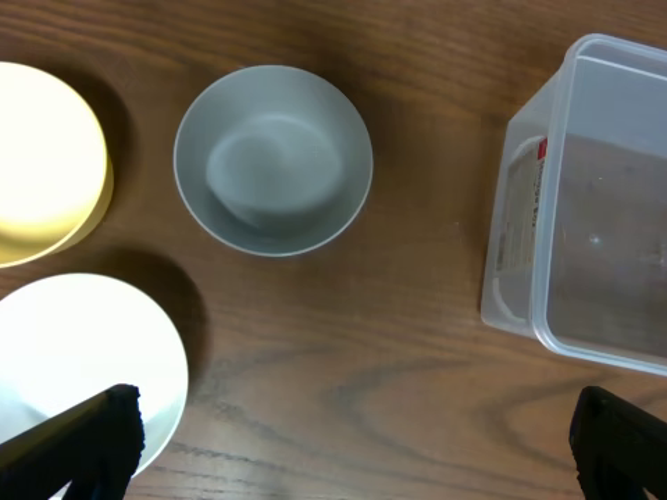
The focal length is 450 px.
Q1. On screen, must the small grey bowl located at (271, 143) move down or up to reach the white bowl located at (77, 335)?
A1. down

Q2. The white bowl located at (77, 335) doesn't move. Which way, right or left, does the small grey bowl located at (271, 143) need to travel in the image to reach it?
A2. left

Q3. Which direction, right or left, gets the container located at (639, 268) over to the yellow bowl located at (6, 160)?
A3. left

